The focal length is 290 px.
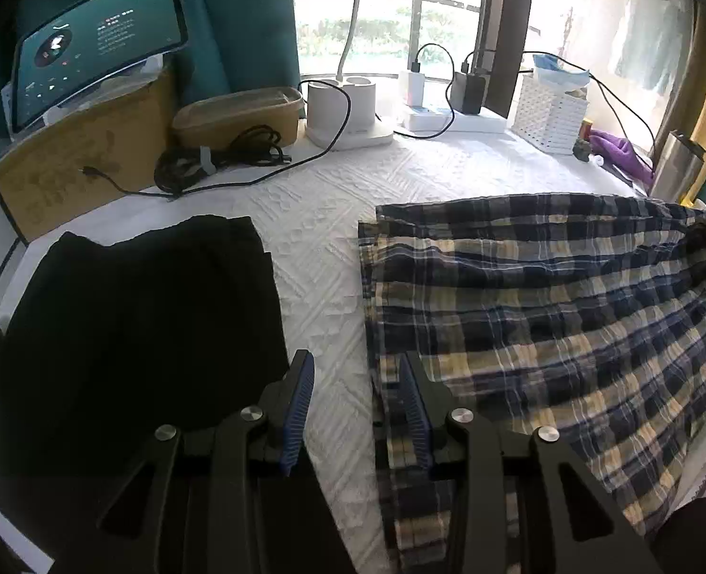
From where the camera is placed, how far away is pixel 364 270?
0.184m

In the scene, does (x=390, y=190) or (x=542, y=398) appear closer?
(x=542, y=398)

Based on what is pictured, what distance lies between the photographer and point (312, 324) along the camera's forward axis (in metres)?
0.173

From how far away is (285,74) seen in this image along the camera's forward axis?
0.316 m

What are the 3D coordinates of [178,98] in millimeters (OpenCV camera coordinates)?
(-245, -263, 291)

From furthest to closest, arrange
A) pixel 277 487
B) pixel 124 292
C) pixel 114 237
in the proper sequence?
pixel 114 237, pixel 124 292, pixel 277 487

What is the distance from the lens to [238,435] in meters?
0.067

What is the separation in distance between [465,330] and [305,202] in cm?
17.0

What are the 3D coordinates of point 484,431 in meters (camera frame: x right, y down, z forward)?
(0.035, 0.038, 0.065)

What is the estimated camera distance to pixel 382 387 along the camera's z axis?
144 mm

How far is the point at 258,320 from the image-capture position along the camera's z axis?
0.541 feet

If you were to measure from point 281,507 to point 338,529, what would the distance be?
0.029 m

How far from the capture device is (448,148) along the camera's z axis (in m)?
0.335

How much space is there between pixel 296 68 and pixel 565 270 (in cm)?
39.8

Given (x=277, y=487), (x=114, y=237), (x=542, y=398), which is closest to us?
(x=277, y=487)

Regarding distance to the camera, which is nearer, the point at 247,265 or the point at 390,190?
the point at 247,265

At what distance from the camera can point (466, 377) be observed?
0.148m

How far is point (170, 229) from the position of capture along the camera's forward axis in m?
0.196

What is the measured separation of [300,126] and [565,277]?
36.7 centimetres

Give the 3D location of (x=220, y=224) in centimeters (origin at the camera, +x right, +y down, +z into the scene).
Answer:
(-10.0, -4.7, 20.2)

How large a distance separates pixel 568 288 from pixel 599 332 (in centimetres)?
4.3

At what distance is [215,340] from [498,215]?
211 mm

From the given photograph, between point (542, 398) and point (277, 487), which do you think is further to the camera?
point (542, 398)
